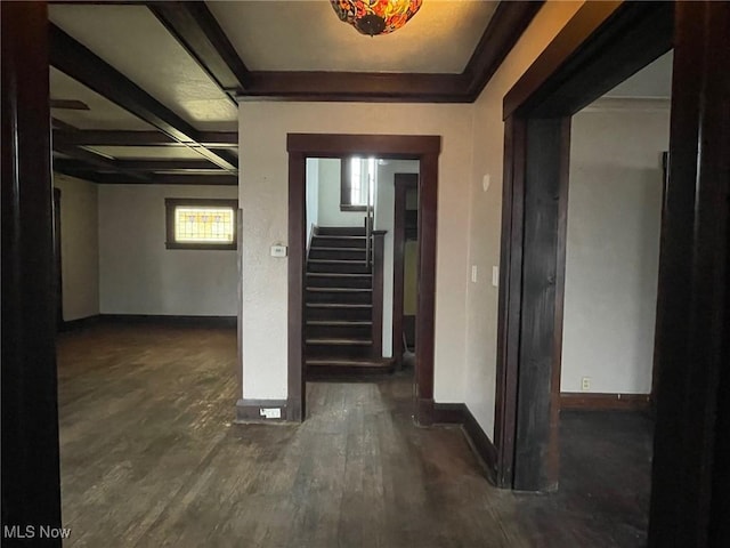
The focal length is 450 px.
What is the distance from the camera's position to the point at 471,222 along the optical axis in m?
3.30

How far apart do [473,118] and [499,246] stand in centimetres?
119

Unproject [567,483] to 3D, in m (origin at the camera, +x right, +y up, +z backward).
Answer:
(1.14, -1.18, -2.55)

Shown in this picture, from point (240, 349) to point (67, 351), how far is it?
364 centimetres

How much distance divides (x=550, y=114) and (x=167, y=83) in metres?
2.72

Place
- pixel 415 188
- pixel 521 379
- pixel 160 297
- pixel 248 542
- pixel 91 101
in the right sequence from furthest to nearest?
pixel 160 297
pixel 415 188
pixel 91 101
pixel 521 379
pixel 248 542

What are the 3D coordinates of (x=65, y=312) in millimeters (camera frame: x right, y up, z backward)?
(-4606, -588, -6965)

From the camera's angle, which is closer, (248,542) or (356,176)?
(248,542)

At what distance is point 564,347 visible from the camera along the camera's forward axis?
3801 millimetres

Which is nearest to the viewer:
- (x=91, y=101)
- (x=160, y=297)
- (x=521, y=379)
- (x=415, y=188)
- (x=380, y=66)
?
(x=521, y=379)

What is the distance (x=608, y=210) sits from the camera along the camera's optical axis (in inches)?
147

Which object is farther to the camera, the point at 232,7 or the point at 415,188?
the point at 415,188

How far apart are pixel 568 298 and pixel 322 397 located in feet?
7.49

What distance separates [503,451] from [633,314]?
2064 mm

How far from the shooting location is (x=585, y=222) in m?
3.76

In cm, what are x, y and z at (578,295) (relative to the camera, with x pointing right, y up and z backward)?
(178, -18, -378)

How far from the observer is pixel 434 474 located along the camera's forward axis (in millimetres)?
2643

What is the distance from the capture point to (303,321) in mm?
3428

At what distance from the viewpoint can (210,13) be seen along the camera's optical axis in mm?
2371

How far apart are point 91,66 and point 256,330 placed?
2.06 metres

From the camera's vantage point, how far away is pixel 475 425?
120 inches

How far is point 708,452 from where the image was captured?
2.67 ft
